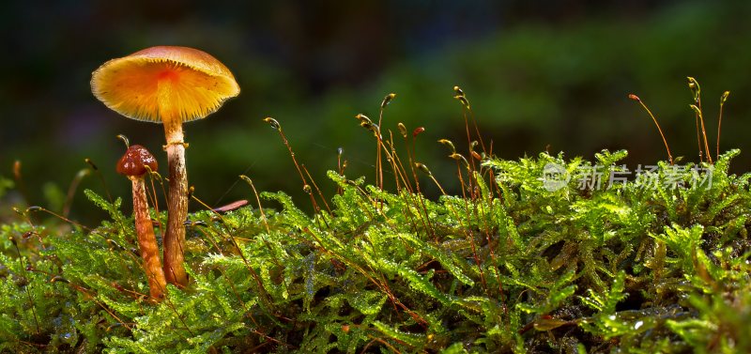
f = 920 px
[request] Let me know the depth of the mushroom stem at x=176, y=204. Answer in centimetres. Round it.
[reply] It's 19 centimetres away.
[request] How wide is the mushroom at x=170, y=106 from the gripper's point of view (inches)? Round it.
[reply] roughly 1 inch
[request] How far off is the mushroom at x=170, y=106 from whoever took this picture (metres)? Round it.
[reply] It's roughly 0.20 metres from the lens.
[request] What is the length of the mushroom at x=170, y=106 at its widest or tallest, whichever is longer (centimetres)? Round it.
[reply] Somewhere around 5 centimetres.
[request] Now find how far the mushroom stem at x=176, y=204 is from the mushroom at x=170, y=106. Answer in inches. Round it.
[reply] About 1 inch.
